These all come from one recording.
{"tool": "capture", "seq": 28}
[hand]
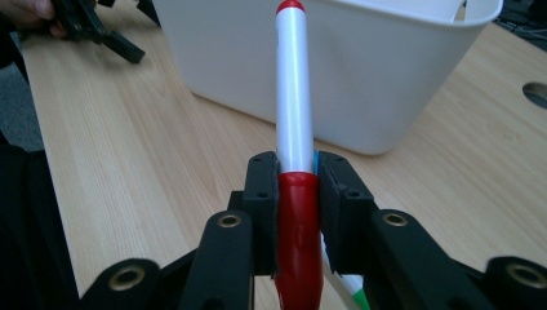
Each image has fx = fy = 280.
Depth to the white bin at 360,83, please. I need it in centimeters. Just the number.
20.2
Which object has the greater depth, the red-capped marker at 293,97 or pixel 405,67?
pixel 405,67
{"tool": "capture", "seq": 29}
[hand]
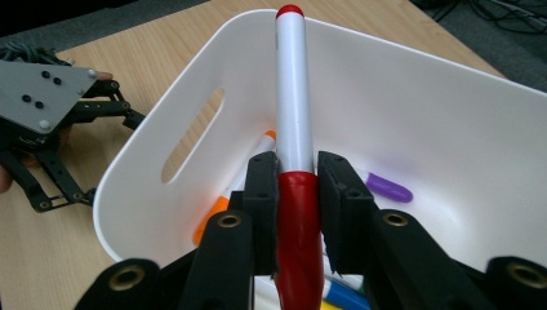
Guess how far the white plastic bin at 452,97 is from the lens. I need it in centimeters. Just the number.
19.2
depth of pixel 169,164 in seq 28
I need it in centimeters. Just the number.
26.8
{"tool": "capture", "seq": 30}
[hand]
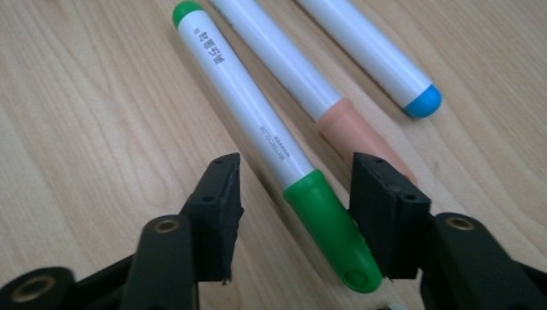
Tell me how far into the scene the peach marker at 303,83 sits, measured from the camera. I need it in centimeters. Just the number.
11.3
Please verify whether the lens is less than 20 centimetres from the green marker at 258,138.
yes
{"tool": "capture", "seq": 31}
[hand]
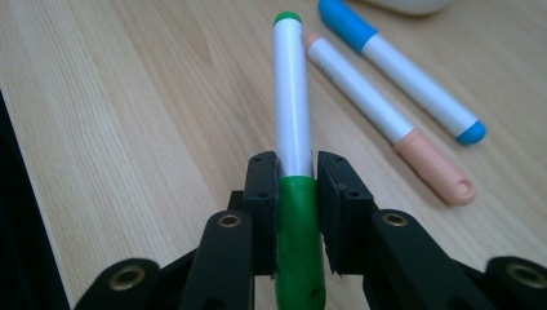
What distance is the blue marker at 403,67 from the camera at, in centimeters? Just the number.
17.3
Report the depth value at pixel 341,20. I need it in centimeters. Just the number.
18.8
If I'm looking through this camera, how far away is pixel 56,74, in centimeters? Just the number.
17.9
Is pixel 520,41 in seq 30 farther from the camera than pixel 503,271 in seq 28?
yes
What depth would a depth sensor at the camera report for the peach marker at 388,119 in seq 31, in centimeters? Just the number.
15.9
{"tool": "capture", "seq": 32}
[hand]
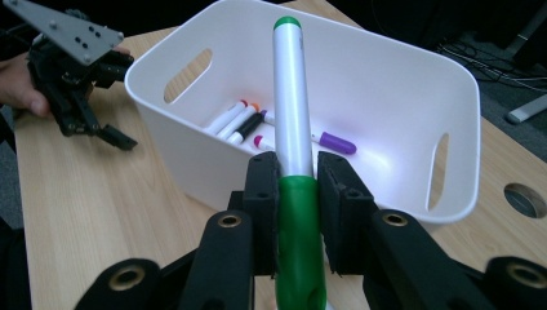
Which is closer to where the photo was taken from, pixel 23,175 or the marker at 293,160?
marker at 293,160
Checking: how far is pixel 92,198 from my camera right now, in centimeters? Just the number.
30.6
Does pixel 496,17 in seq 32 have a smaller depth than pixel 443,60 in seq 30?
no
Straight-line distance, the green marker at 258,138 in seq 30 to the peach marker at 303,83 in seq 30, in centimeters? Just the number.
2.9
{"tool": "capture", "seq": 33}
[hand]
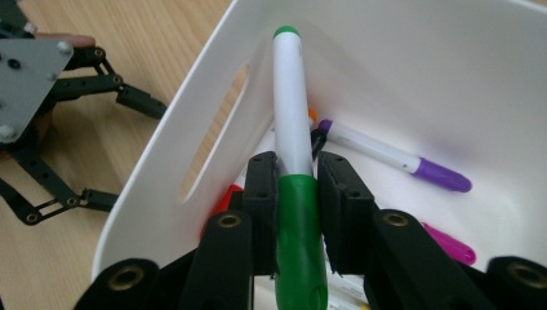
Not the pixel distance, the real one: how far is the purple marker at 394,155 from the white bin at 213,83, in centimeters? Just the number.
18.0
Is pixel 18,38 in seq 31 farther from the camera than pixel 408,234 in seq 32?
yes
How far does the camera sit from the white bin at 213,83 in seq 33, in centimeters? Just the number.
12.3
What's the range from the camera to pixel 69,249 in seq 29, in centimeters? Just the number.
25.6
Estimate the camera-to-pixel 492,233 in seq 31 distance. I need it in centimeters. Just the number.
15.3
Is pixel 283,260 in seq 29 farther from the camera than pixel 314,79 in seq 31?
no
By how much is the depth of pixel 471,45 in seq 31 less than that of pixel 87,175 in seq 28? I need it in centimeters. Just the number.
5.8
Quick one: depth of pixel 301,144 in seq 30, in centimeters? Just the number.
12.4
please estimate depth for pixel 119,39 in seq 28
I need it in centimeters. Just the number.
31.4
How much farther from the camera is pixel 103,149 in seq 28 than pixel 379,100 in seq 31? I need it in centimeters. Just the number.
11.1
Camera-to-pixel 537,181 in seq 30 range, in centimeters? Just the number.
12.9
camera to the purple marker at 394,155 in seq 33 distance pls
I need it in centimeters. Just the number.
24.2
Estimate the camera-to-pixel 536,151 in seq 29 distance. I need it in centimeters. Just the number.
19.0
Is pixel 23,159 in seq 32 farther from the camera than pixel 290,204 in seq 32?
yes
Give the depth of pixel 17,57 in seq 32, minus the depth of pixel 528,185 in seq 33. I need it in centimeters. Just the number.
8.4
